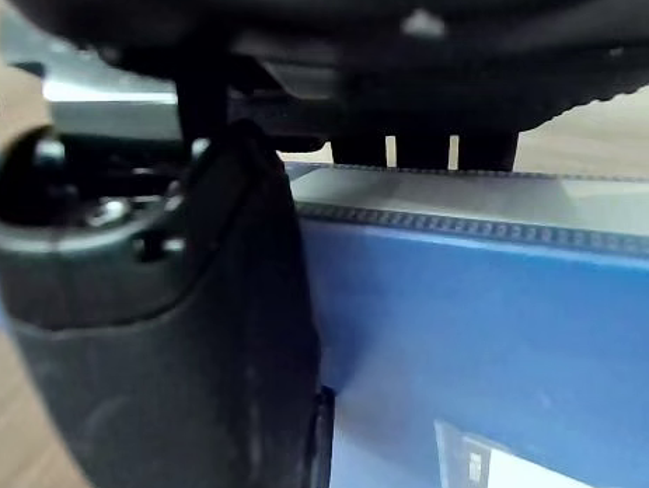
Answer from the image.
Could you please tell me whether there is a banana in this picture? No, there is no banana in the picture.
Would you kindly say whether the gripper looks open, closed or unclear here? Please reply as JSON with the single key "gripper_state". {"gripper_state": "unclear"}
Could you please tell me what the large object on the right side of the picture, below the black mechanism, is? It looks like a blue folder or zip pouch with a ridged edge along its top.
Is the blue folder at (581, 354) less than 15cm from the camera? yes
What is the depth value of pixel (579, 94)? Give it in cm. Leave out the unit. 7.3
